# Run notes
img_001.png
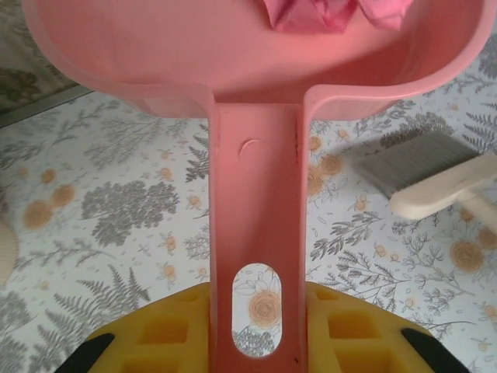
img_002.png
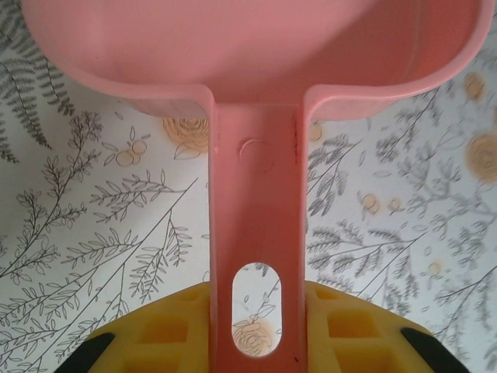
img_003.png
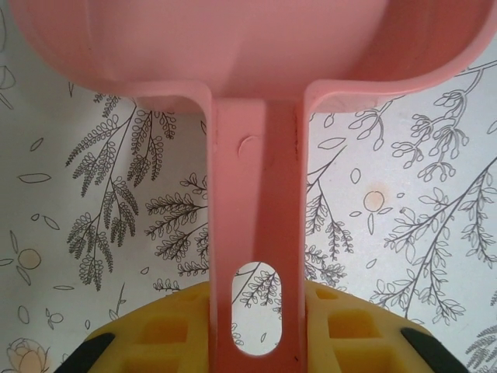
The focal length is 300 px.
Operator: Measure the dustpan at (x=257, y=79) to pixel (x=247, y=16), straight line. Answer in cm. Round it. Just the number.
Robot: 2
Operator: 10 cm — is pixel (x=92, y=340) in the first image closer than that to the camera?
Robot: Yes.
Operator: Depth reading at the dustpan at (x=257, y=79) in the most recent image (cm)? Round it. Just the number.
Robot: 11
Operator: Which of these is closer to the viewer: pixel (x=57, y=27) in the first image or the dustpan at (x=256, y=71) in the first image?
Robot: pixel (x=57, y=27) in the first image
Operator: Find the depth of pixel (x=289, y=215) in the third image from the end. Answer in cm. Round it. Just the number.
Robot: 8
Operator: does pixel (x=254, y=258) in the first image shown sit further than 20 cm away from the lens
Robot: No.
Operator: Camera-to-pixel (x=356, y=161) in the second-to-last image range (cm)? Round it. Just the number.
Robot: 21
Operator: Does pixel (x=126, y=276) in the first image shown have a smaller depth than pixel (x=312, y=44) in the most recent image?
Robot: No.
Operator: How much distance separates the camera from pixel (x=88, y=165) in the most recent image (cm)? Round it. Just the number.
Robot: 12
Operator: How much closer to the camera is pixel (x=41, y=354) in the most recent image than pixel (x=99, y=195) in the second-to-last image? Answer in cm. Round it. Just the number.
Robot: 4
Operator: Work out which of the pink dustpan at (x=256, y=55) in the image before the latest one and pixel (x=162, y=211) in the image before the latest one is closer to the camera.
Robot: pink dustpan at (x=256, y=55) in the image before the latest one
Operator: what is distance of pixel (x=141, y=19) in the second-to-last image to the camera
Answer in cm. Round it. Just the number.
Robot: 11
